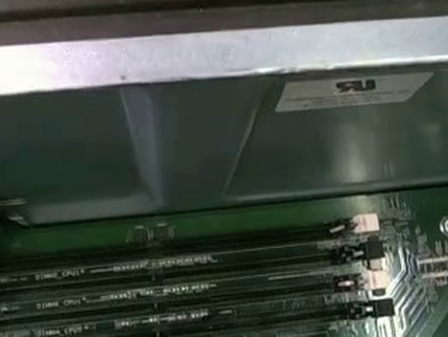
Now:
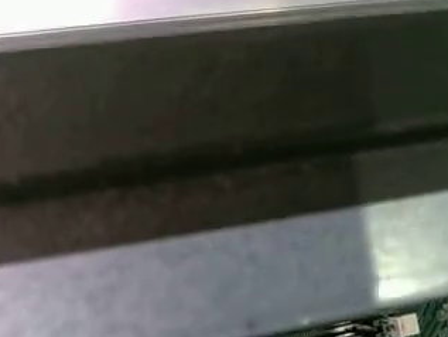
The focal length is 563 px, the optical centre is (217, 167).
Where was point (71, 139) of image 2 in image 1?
out of view
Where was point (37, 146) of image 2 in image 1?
out of view
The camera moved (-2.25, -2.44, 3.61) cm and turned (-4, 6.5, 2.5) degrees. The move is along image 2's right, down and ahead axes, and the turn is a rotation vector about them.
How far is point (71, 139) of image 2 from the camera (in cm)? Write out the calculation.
In image 1: out of view, so can't triangulate
Estimated depth ≈ 3.1 cm
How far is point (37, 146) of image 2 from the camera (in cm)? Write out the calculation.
In image 1: out of view, so can't triangulate
Estimated depth ≈ 3.0 cm
